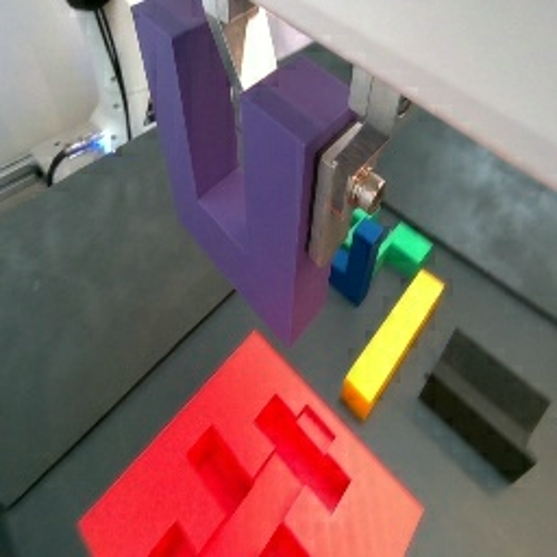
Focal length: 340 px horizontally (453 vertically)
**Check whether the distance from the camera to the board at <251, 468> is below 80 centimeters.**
yes

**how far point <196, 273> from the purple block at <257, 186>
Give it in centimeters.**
37.0

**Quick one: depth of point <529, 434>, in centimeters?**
41.2

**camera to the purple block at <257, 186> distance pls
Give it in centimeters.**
13.3

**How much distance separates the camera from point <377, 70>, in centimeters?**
7.5

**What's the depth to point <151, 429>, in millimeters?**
412

